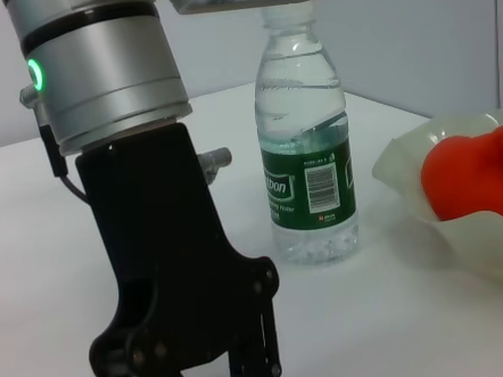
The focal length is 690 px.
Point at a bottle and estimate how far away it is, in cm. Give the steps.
Location: (301, 96)
Opposite edges: (259, 139), (347, 128)
Apparent size = √((347 − 259)² + (139 − 128)²) = 89 px
Real size ≈ 5.7 cm
Depth = focal length × real size / apparent size = 690 × 5.7 / 89 = 44.2 cm
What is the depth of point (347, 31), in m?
0.810
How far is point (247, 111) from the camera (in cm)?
83.1
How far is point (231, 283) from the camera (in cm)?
27.2
